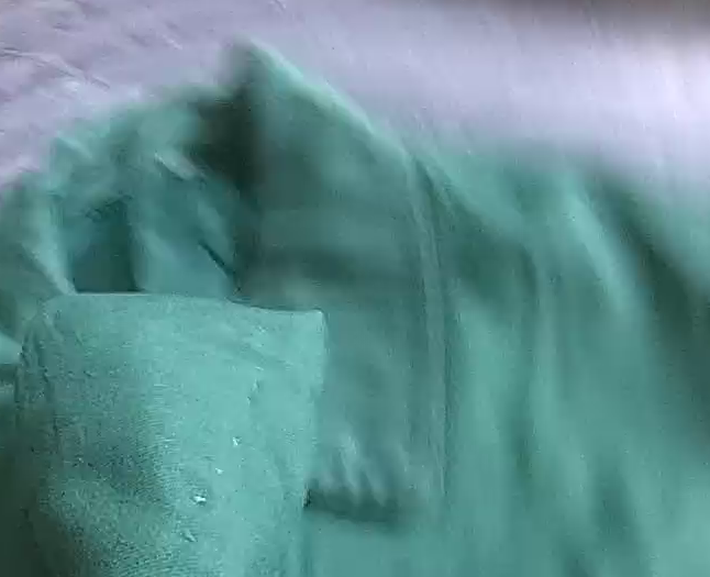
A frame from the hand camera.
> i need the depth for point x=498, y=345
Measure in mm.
169
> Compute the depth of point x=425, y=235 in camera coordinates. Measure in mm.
191
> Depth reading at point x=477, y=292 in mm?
180
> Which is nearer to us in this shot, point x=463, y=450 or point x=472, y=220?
point x=463, y=450
